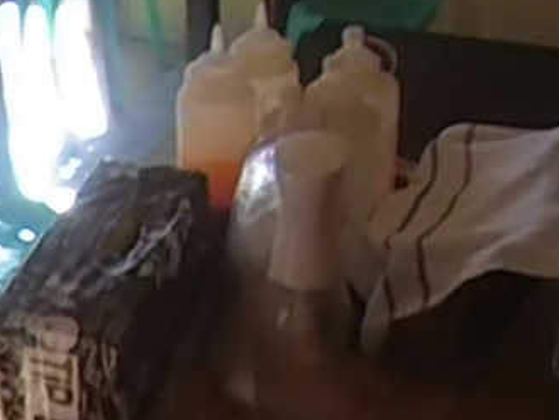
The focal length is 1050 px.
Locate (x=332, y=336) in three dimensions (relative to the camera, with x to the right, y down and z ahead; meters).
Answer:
(0.043, 0.104, 0.873)

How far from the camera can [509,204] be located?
910 millimetres

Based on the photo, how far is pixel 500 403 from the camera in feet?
2.789

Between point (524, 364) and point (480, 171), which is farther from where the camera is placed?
point (480, 171)

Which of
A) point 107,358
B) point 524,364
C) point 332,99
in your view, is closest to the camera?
point 107,358

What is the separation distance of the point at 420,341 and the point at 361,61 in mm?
303

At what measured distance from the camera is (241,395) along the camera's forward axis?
0.886 m

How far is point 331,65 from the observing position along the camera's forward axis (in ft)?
3.221

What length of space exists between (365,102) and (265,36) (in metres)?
0.126

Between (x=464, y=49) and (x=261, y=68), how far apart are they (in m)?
0.931

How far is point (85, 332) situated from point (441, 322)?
11.35 inches

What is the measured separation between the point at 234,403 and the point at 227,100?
274 millimetres

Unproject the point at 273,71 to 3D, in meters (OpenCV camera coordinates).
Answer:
(-0.006, -0.127, 0.969)

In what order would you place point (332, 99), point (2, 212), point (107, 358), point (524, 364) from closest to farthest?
point (107, 358) → point (524, 364) → point (332, 99) → point (2, 212)

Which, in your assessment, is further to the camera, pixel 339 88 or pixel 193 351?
pixel 339 88

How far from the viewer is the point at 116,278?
756mm

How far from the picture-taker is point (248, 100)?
96.5 cm

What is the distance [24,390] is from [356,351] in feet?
0.927

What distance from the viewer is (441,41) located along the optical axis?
6.003ft

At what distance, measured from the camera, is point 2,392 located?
74.1 centimetres

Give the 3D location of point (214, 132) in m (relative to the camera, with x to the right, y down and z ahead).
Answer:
(-0.061, -0.072, 0.972)

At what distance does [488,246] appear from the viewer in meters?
0.847

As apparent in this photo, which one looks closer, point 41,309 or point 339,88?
point 41,309
